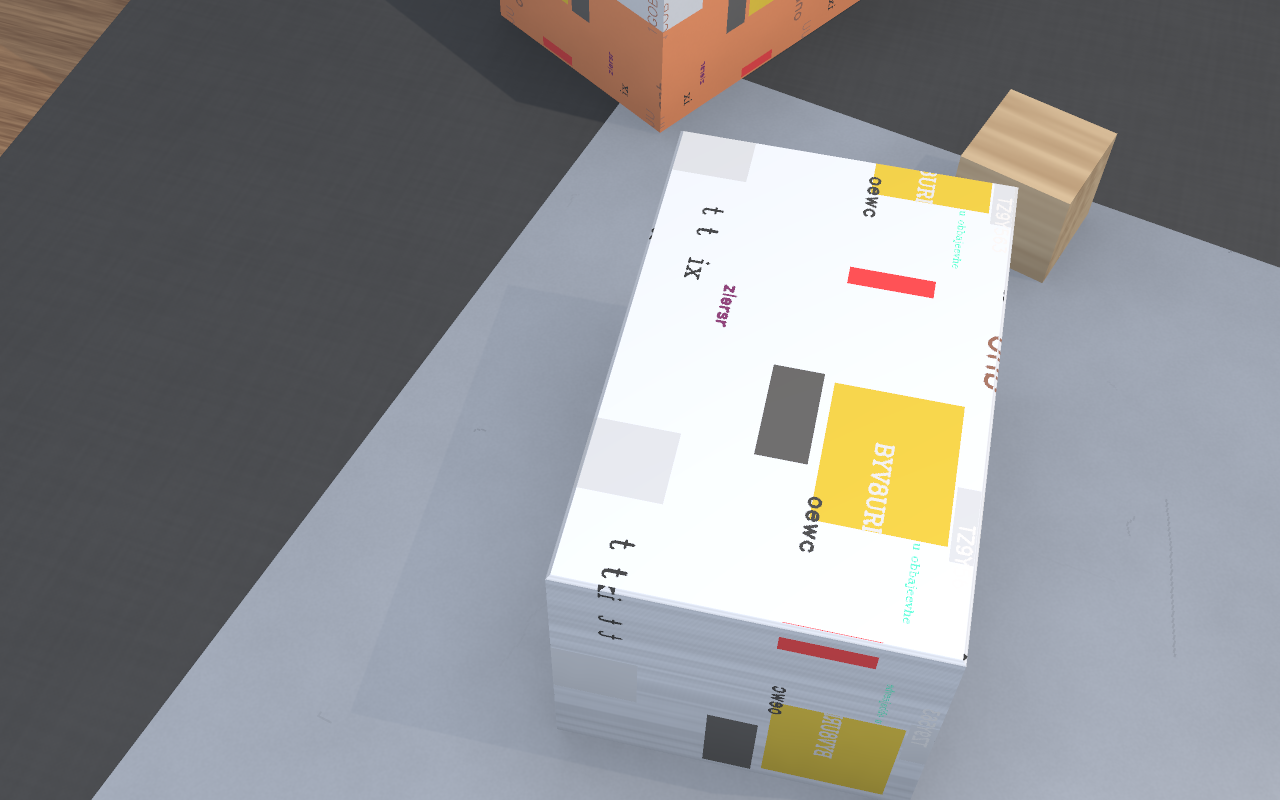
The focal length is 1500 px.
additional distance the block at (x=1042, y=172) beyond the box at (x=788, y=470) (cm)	10.0
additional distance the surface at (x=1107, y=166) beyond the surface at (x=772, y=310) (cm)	12.2
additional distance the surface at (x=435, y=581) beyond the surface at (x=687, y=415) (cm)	5.5
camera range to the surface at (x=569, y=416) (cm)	37.9
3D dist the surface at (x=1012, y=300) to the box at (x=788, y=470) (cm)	14.1
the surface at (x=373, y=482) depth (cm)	36.6
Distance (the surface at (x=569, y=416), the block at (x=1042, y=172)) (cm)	13.8
